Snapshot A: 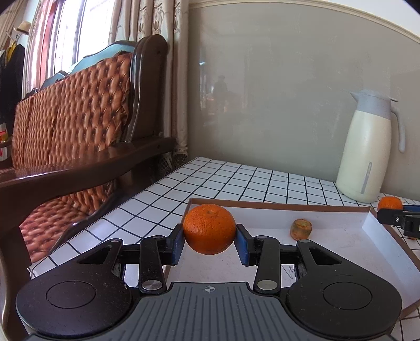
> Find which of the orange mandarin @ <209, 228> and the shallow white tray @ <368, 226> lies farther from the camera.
the shallow white tray
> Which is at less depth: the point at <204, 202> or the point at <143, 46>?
the point at <204, 202>
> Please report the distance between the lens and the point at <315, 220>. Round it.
28cm
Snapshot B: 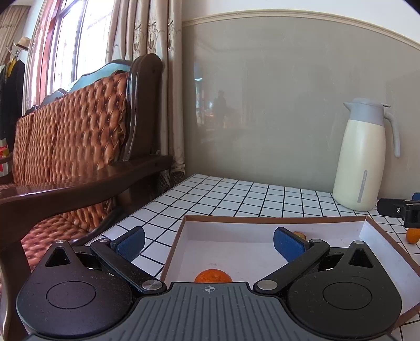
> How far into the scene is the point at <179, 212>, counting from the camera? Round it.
40cm
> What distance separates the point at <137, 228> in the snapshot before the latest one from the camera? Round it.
29cm
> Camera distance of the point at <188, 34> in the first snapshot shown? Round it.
51cm
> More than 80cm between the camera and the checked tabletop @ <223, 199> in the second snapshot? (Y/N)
N
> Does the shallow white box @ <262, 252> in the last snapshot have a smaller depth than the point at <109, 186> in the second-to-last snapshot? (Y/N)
Y
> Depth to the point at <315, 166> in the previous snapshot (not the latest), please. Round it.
53cm
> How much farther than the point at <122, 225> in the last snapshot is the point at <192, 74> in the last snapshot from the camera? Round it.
25cm
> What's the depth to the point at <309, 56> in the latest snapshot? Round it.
44cm
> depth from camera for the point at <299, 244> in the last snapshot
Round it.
10cm
